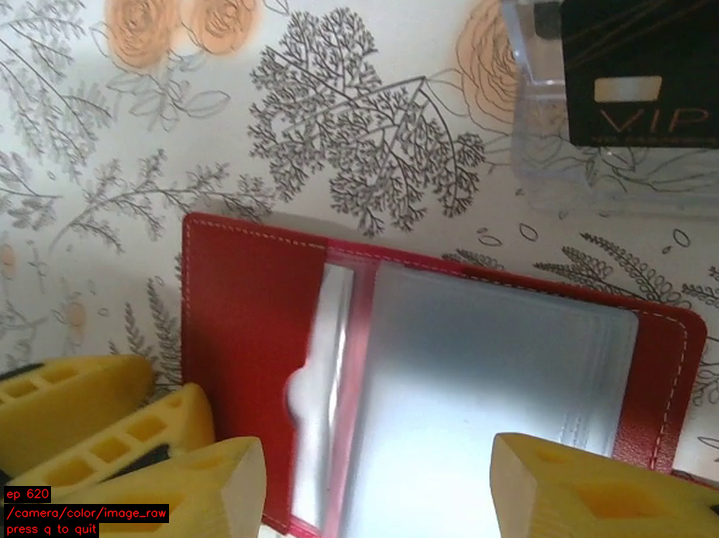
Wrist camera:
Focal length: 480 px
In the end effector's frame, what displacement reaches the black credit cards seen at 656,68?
Right by 4.8cm, up by 7.0cm and forward by 1.9cm.

